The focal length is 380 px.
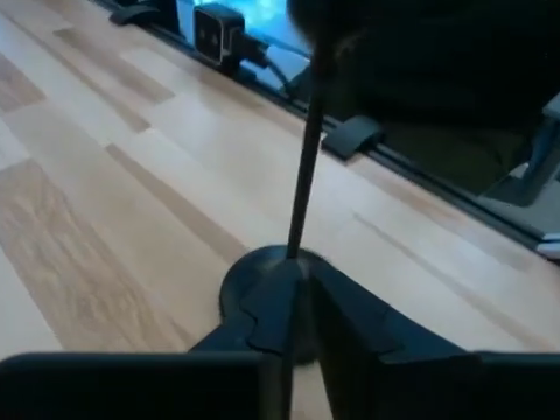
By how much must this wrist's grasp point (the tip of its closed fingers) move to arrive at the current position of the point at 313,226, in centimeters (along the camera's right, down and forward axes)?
(1.5, -0.9, 14.4)

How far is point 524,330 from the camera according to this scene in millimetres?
210

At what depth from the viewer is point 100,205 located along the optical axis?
25.4cm

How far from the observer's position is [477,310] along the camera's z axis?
0.712 ft

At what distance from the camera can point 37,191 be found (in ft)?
0.854

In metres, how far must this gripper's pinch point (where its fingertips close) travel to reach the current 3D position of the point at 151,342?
0.121

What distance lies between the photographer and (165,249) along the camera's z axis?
0.233 m

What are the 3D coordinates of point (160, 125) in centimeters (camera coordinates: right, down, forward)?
(-10.3, -7.3, 32.2)

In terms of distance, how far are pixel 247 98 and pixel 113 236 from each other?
187mm

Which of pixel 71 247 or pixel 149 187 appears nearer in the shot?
pixel 71 247

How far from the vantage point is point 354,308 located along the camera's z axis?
7.4cm

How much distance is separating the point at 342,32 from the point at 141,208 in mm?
197

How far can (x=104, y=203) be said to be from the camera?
0.841 ft

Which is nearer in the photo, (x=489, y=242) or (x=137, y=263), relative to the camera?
(x=137, y=263)

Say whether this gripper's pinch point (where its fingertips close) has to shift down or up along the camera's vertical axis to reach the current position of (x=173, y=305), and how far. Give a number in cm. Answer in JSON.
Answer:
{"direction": "down", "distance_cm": 3.3}

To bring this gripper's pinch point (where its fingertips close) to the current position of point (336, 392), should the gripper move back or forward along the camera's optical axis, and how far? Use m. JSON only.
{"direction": "back", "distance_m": 0.030}

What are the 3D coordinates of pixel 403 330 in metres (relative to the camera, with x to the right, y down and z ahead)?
(0.021, 0.021, 0.065)

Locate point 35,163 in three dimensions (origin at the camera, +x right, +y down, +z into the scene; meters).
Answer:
(-0.185, -0.035, 0.279)

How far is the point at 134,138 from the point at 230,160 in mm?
84

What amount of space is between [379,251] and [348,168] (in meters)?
0.081

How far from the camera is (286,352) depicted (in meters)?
0.066

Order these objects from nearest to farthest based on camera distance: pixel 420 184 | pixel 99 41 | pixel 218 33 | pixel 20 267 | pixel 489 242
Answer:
pixel 20 267 → pixel 489 242 → pixel 420 184 → pixel 218 33 → pixel 99 41

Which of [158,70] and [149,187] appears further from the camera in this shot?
[158,70]

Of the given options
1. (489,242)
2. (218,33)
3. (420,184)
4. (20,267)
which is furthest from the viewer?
(218,33)

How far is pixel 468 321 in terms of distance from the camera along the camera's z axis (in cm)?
21.2

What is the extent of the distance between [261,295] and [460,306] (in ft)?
0.587

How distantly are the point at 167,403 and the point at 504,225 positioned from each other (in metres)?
0.281
